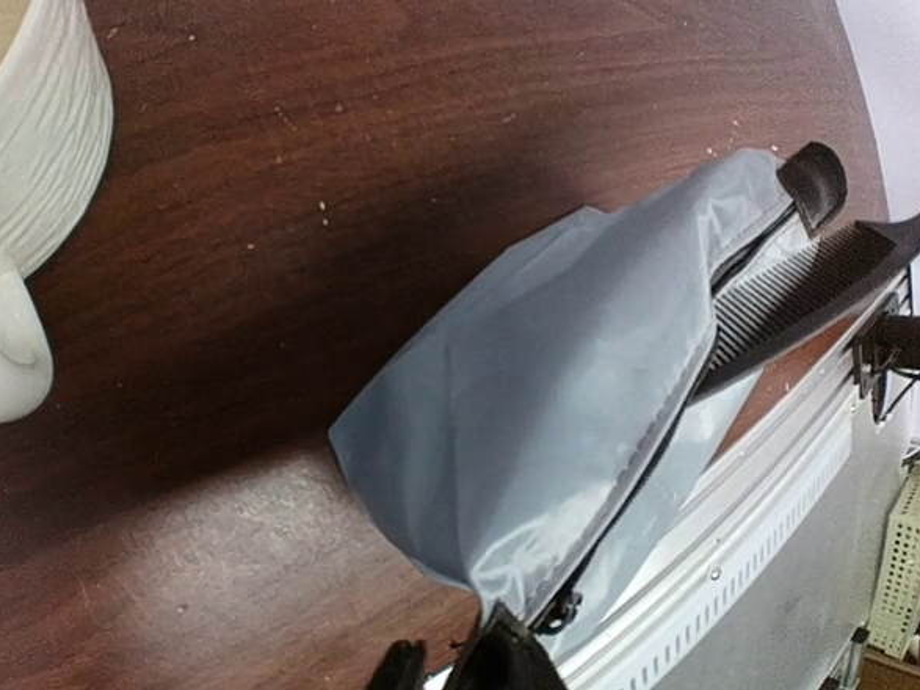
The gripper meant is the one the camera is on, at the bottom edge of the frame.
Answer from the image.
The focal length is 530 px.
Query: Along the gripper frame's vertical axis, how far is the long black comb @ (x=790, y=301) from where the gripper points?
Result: 0.058 meters up
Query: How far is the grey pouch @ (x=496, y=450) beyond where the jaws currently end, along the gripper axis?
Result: 0.026 meters
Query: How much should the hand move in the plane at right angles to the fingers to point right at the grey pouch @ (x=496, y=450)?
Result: 0.005 meters to the right, 0.034 meters up
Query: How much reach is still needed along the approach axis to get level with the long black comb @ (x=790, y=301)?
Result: 0.060 meters
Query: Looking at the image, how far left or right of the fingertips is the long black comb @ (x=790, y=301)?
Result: 0.087 meters to the right
